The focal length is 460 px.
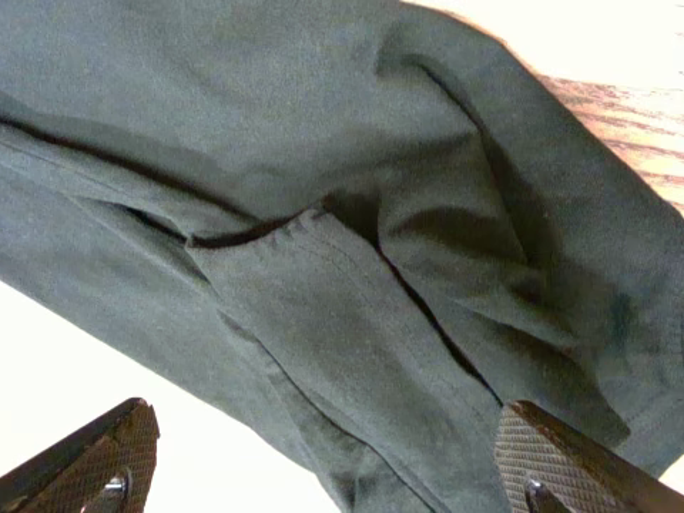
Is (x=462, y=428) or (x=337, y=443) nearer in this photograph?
(x=462, y=428)

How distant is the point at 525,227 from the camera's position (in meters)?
0.17

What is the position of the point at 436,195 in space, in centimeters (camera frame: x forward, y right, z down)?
(17.0, 3.4, -2.2)

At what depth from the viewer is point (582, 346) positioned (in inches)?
6.94

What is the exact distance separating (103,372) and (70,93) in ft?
0.61

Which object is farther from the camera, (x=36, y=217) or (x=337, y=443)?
(x=36, y=217)

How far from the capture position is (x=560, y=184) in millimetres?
167

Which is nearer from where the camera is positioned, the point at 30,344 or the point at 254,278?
the point at 254,278

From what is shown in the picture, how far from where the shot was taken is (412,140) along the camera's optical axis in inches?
7.00

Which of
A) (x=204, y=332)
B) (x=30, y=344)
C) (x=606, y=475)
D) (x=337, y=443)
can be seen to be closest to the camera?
(x=606, y=475)

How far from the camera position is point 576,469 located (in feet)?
0.22

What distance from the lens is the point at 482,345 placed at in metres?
0.17

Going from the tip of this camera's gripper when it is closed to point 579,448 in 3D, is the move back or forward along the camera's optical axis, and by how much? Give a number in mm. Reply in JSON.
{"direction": "back", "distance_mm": 24}

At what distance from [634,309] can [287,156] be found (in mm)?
147

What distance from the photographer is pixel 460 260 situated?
0.17 metres

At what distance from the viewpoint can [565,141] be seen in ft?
0.53

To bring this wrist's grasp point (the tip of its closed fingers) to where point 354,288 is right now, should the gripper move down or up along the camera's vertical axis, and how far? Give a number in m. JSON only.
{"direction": "up", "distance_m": 0.022}

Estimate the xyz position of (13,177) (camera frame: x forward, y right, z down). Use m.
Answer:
(0.256, -0.188, -0.045)

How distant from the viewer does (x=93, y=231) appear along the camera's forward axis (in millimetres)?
253

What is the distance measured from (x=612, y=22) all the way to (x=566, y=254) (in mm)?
78

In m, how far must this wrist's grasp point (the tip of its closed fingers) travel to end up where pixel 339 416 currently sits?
0.13

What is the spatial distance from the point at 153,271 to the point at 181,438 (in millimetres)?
131

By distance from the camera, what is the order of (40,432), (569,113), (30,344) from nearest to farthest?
(569,113), (30,344), (40,432)

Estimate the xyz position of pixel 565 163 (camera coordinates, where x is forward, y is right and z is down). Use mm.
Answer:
(164, 78, -33)

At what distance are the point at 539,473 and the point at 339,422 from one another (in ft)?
0.50

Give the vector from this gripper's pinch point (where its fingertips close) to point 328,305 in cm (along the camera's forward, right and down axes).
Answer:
(9.7, -0.2, -1.4)

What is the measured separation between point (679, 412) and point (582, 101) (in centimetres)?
12.9
